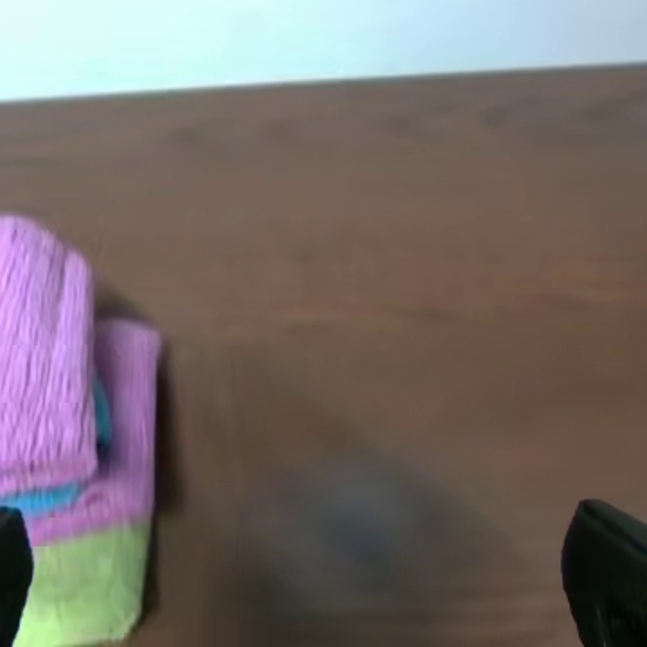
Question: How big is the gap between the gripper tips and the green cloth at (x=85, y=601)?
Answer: 0.169 metres.

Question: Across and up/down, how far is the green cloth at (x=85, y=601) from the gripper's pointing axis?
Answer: Left: 0.078 metres, then down: 0.124 metres.

